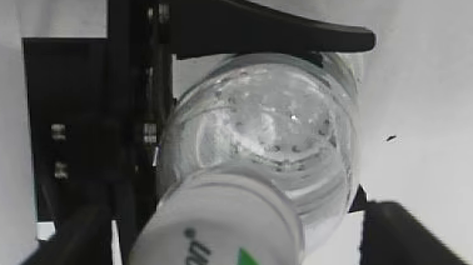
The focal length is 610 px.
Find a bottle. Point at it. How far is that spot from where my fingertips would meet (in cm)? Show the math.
Where the fingertips would meet: at (238, 249), depth ≈ 12.1 cm
Bottle: at (259, 150), depth ≈ 16.0 cm
Forward = object depth − fingertip depth = 16.0 − 12.1 = 3.9 cm
Right of the fingertips ≈ 0.5 cm
Down from the fingertips ≈ -1.8 cm
Total distance = √(forward² + right² + down²) = √(3.9² + 0.5² + (-1.8)²) = 4.3 cm
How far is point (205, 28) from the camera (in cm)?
19.8
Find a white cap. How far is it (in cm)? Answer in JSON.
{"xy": [214, 256], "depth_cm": 11.1}
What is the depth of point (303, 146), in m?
0.16
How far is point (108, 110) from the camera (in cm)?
18.8
